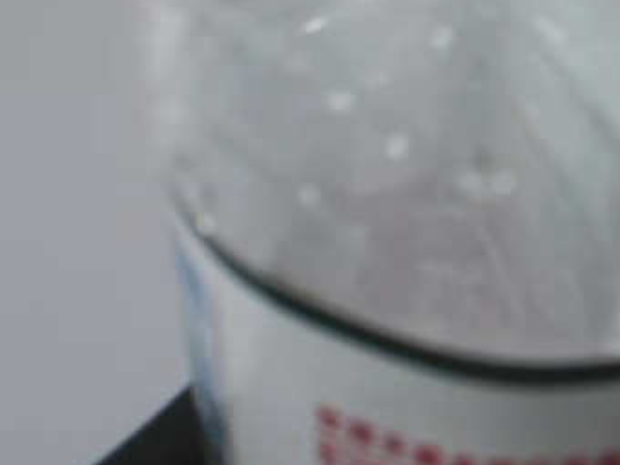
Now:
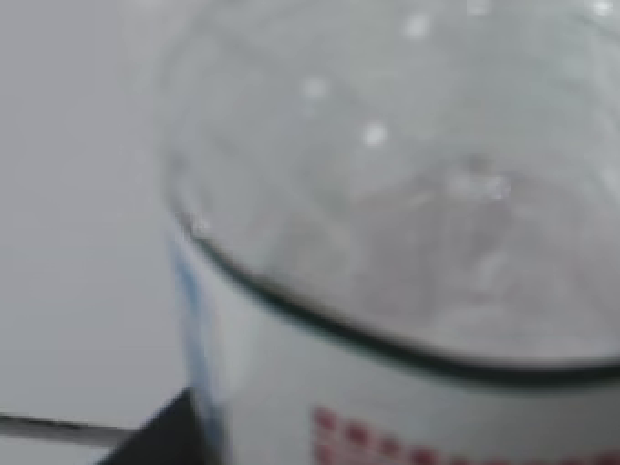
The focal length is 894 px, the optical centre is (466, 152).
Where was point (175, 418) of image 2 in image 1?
on the gripper
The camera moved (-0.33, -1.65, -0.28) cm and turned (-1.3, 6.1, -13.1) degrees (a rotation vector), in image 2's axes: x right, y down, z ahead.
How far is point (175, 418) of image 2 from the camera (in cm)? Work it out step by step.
In image 1: it moves with the camera, so can't triangulate
Depth: about 9.5 cm
